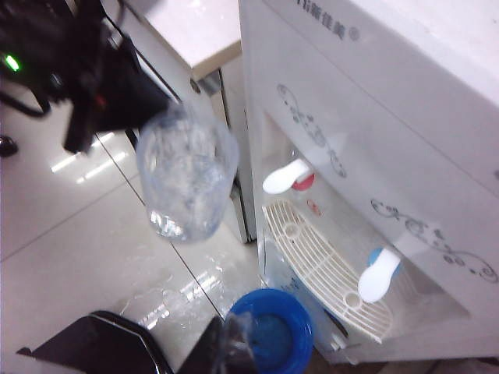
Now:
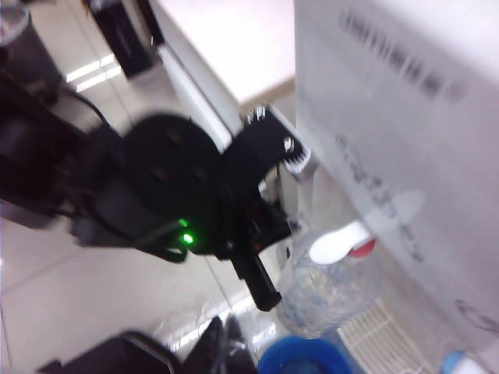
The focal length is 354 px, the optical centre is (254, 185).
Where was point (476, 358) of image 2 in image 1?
[390, 247]
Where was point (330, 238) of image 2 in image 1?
[278, 173]
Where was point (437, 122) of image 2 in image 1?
[343, 60]
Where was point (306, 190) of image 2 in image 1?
[257, 141]
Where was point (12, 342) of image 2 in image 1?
out of view
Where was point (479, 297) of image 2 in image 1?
[384, 191]
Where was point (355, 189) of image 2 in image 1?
[294, 129]
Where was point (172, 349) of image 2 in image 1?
[140, 323]
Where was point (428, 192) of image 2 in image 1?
[344, 116]
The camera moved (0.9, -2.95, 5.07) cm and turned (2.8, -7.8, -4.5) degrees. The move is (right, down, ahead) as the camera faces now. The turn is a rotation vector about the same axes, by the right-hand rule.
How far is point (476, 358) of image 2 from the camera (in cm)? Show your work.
In image 1: (390, 247)
Lens distortion: small
Without the rotation = (390, 247) rotated by (-2.8, 7.8, 4.5) degrees = (444, 283)
Parallax in y = 283 − 358 = -75 px
Pixels from centre = 283 − 185 = 98 px
Depth = (focal length × move down − pixels from centre × move ahead) ÷ parallax = (354 × (-2.95) − 98 × 5.07) ÷ (-75) = (-1044.3 − 496.86) ÷ (-75) = -1541.16 ÷ (-75) = 20.5 cm
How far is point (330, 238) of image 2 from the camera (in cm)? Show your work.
In image 1: (278, 173)
Lens distortion: small
Without the rotation = (278, 173) rotated by (-2.8, 7.8, 4.5) degrees = (327, 194)
Parallax in y = 194 − 238 = -44 px
Pixels from centre = 194 − 185 = 9 px
Depth = (focal length × move down − pixels from centre × move ahead) ÷ parallax = (354 × (-2.95) − 9 × 5.07) ÷ (-44) = (-1044.3 − 45.63) ÷ (-44) = -1089.93 ÷ (-44) = 24.8 cm
